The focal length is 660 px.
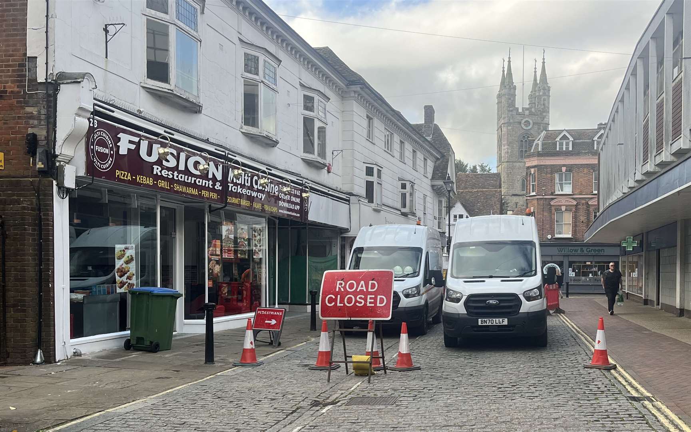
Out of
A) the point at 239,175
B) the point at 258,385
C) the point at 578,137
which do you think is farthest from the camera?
the point at 578,137

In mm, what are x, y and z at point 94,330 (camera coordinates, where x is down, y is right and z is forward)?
(2049, -4499, 11734)

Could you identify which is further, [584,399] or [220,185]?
[220,185]

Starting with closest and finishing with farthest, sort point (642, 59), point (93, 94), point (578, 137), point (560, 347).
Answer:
point (93, 94) < point (560, 347) < point (642, 59) < point (578, 137)

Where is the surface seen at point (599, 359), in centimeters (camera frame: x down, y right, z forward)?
(223, 395, 1020)

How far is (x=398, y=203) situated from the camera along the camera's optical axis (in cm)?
3338

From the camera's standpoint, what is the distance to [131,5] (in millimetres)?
12609

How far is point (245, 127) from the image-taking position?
17.4 meters

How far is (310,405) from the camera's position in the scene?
7.80m

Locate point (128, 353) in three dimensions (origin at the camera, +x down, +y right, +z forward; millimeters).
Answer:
(2450, -3868, 11664)

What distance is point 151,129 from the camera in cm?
1266

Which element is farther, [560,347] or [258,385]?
[560,347]

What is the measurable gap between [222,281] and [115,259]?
4.27 m

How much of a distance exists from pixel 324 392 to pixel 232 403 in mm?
1288

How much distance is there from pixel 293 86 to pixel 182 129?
7398 mm

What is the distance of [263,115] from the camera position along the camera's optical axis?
60.1ft

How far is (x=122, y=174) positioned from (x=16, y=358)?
3450mm

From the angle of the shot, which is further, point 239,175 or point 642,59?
point 642,59

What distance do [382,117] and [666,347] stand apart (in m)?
19.3

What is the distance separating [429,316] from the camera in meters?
16.5

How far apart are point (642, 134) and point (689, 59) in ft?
20.8

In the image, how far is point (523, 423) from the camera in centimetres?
657

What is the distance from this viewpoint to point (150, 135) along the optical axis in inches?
491
